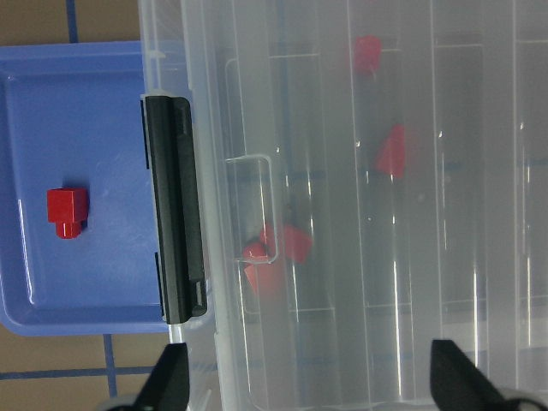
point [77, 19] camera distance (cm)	45
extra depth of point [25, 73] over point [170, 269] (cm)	16
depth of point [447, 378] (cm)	13
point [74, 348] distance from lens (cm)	50
